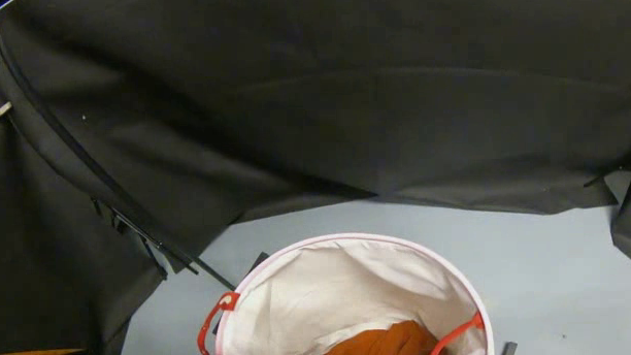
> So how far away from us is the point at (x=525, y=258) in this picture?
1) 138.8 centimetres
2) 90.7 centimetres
2
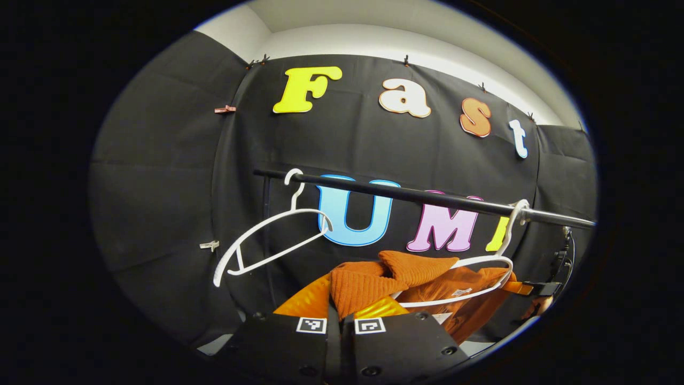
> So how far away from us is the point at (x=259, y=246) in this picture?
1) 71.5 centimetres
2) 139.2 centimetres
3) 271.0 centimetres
1
